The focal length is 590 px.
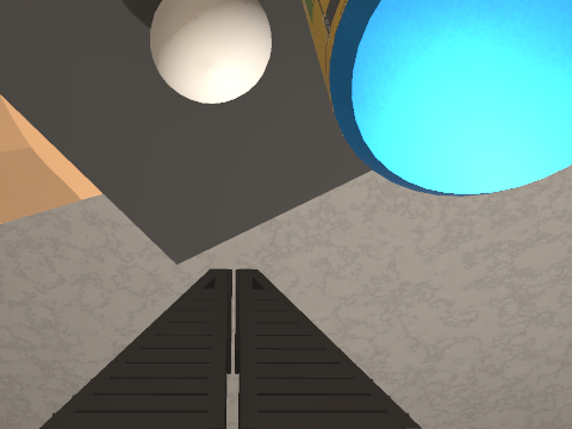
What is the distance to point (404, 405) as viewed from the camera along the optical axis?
2020 mm

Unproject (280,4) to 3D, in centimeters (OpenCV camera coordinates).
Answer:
(-0.2, -7.9, 22.2)

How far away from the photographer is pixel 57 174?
0.264 m

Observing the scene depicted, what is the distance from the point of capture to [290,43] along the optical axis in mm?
232

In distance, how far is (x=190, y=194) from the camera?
0.278 metres

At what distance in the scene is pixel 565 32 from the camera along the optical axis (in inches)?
4.70

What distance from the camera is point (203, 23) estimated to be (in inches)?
7.27

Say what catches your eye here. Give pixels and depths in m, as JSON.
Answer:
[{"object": "ball", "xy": [210, 47], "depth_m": 0.186}]

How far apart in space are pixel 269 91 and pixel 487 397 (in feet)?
6.637

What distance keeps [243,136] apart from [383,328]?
1.542 m

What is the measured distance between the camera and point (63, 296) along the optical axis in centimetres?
152.3

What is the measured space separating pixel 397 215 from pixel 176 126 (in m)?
1.224

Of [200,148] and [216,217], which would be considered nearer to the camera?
[200,148]

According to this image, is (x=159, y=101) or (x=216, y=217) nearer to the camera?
(x=159, y=101)

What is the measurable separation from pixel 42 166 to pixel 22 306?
1436mm

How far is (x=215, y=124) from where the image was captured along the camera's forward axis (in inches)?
9.98

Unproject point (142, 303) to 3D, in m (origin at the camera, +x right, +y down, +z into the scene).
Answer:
(-0.389, 0.241, 1.568)
